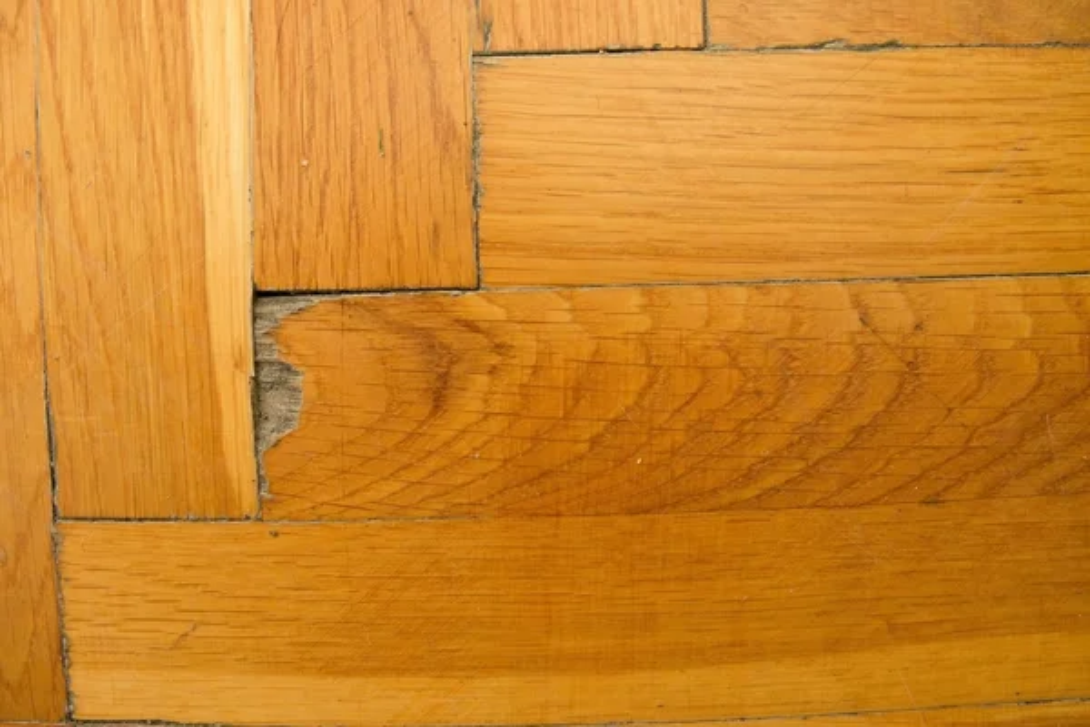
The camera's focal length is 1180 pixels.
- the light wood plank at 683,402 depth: 310 mm
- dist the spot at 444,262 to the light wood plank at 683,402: 73 mm
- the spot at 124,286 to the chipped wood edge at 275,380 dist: 47 mm
